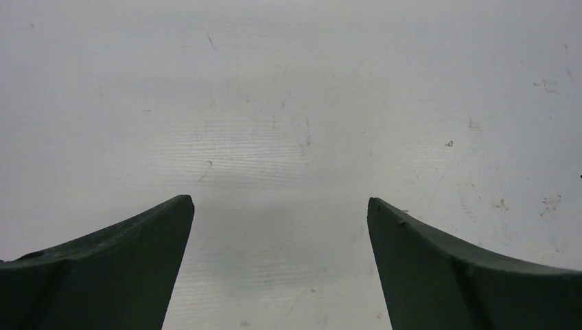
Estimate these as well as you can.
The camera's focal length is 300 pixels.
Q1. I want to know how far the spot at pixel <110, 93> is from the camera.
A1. approximately 26.2 cm

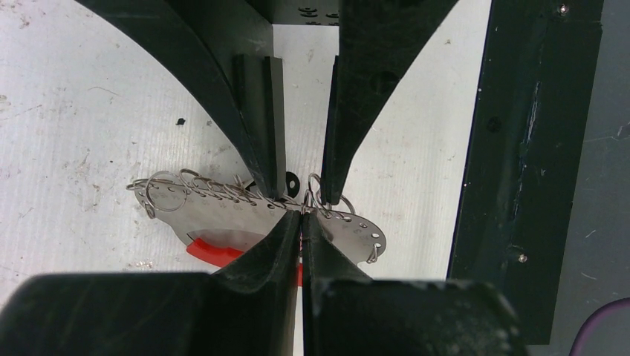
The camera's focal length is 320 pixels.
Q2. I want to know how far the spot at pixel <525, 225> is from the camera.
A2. approximately 30.9 cm

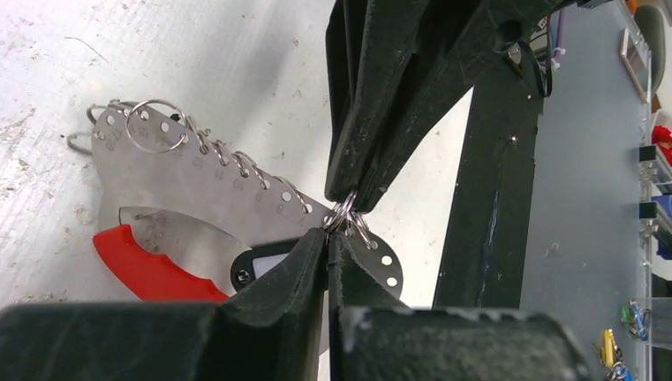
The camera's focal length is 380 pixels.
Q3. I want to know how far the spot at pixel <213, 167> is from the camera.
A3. approximately 14.6 cm

